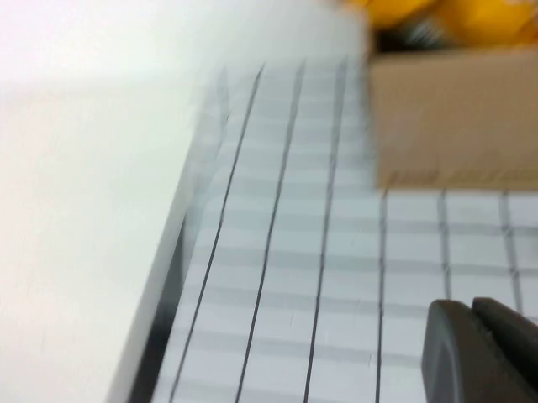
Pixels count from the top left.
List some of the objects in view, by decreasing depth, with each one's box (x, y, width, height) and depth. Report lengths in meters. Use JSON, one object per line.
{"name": "yellow plastic package", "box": [432, 0, 106, 46], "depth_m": 0.392}
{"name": "brown cardboard box", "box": [371, 49, 167, 141], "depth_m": 0.382}

